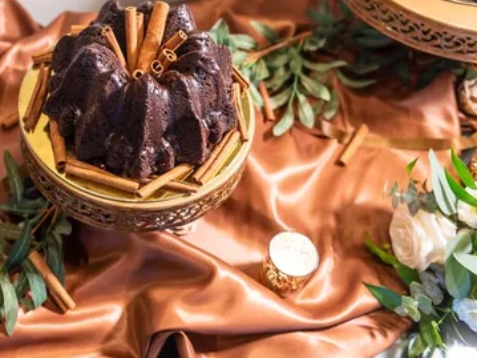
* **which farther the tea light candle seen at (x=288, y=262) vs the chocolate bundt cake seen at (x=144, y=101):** The tea light candle.
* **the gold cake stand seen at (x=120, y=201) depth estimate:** 110.8 centimetres.
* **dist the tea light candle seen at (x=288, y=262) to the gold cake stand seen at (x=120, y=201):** 29.2 centimetres.
